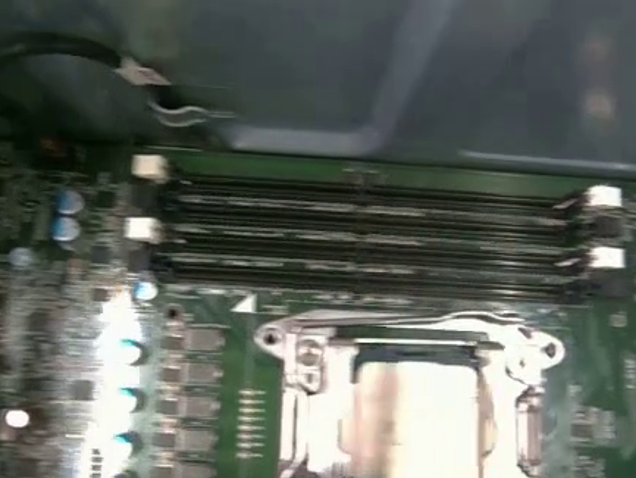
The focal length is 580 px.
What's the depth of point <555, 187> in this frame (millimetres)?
210 millimetres
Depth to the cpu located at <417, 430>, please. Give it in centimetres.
17.9 centimetres
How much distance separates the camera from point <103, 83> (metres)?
0.167 metres
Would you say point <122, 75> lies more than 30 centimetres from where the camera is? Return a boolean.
false
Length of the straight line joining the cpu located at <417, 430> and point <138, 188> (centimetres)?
11.6 centimetres
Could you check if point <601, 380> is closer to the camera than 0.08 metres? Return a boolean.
false
